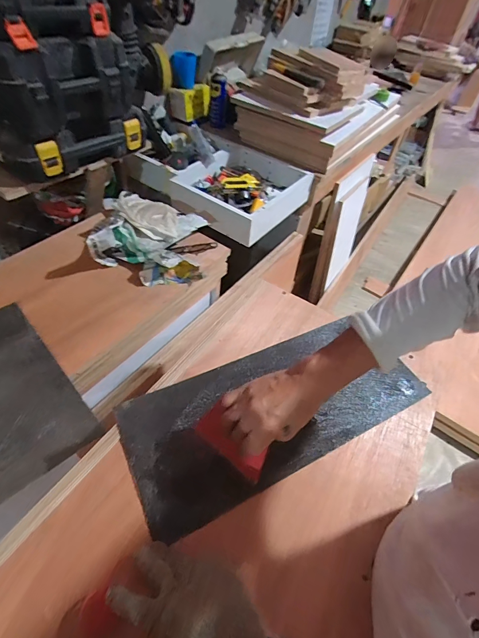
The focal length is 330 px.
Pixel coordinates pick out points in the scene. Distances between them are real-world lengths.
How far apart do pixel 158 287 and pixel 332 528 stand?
0.630 m

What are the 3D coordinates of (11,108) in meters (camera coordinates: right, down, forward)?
(-0.494, -0.457, 0.717)

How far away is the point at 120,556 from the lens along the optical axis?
1.265ft

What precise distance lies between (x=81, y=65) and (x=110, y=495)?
92.1 centimetres

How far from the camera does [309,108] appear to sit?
1135 mm

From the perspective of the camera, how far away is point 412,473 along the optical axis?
1.592 ft

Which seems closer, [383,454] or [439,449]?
[383,454]

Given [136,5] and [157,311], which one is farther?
[136,5]

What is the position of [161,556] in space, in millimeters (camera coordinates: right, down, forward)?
(-85, 258, 359)

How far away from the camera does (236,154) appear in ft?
4.366

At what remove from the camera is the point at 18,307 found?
74.2 cm

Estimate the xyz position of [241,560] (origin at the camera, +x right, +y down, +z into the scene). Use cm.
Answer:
(0.2, 28.5, 38.9)

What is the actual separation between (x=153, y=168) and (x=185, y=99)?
0.359m

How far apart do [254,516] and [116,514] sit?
0.176m

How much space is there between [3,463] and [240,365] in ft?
1.372

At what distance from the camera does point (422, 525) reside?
0.345 metres

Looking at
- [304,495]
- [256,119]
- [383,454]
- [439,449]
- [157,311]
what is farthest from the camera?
[439,449]

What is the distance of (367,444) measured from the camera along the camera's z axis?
0.501 metres

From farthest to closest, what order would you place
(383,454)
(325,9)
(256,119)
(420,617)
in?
(325,9) → (256,119) → (383,454) → (420,617)

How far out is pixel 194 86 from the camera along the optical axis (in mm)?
1376

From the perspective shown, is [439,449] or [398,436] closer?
[398,436]

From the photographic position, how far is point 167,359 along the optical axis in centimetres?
90.3

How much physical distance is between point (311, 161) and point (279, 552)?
1238 mm
